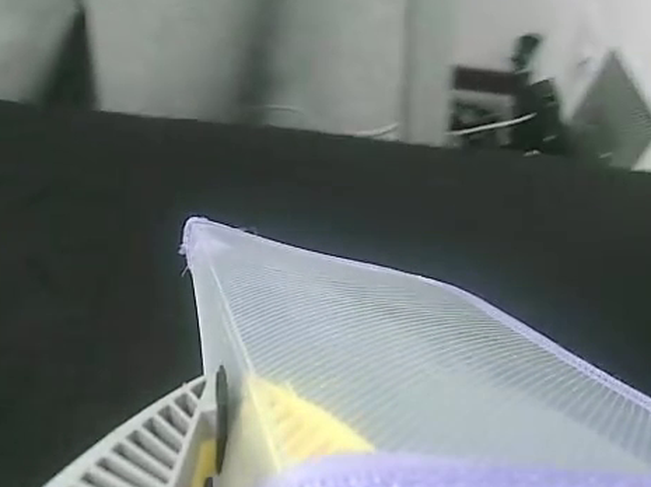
Q1. Is the camera closer to the point at <388, 178> than to the point at <38, 277>?
A1. nope

Q2. What's the depth of the point at <56, 246> in this frame?
A2. about 35.7 centimetres

Q3. Find the depth of the point at <137, 192>.
A3. about 39.6 centimetres

Q4. Say how far the point at <38, 277> is from the point at <56, 246>.
A4. about 2.4 centimetres

Q5. What's the camera depth reading for the point at <157, 253>?
A5. about 36.5 centimetres

